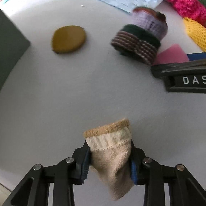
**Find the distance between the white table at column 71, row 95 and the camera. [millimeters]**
124

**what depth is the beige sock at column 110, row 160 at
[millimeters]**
78

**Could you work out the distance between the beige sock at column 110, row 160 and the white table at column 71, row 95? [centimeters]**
8.1

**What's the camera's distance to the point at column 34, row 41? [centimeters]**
12.6

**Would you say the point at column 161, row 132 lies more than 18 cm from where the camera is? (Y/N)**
N

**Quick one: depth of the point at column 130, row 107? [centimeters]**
12.8

